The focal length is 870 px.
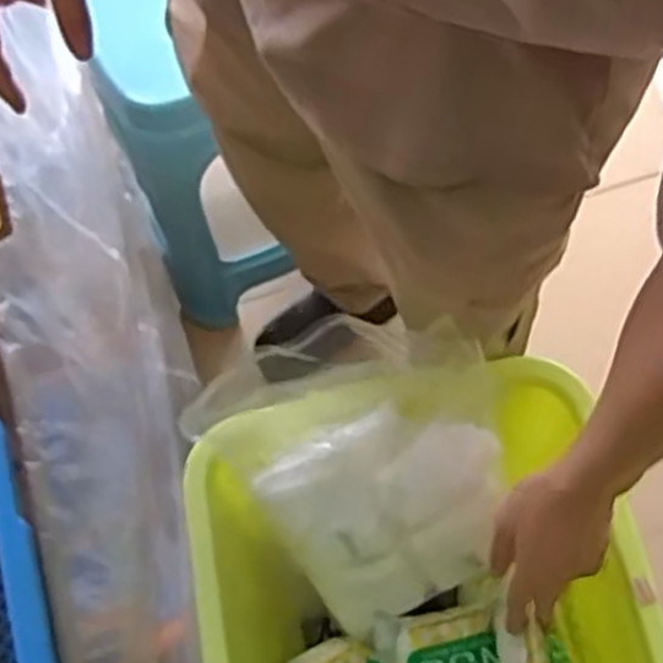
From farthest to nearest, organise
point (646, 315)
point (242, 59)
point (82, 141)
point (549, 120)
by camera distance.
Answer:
point (82, 141)
point (242, 59)
point (549, 120)
point (646, 315)

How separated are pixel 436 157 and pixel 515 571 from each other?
0.331 m

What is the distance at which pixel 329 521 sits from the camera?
0.720 metres

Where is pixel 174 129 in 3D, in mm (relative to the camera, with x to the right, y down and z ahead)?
(-229, -295, 1364)

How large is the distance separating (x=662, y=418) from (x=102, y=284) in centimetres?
62.6

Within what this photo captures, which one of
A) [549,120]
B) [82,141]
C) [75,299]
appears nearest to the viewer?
[549,120]

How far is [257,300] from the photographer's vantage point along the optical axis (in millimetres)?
1475

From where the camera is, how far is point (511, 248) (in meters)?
0.652

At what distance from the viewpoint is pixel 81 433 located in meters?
0.716

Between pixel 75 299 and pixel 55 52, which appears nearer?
pixel 75 299

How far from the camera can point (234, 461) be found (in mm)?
767

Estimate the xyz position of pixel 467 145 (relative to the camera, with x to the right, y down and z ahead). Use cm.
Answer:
(8.9, -11.9, 57.4)

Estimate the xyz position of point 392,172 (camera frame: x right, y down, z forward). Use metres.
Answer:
(0.044, -0.111, 0.629)

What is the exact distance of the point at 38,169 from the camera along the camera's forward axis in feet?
3.009

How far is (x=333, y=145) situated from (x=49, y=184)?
415 millimetres

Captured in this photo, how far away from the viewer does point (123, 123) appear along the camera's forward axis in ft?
4.345

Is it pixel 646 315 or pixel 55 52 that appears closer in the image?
pixel 646 315

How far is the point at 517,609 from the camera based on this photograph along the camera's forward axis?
71.1 cm

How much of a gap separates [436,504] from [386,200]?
25.5 centimetres

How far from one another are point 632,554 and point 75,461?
45.7 centimetres

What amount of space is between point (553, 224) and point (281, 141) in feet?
0.926

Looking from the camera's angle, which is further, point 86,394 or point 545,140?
point 86,394

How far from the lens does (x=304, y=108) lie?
2.071 feet
